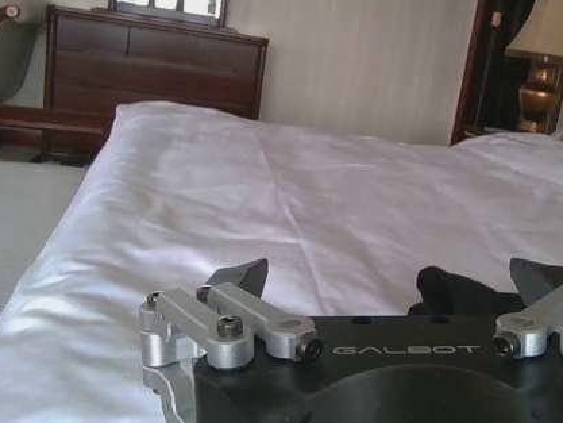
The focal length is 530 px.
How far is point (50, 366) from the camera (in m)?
0.407
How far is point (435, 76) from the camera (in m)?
4.057
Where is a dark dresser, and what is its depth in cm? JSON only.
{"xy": [111, 58], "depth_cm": 291.2}
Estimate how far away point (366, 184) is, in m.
1.132
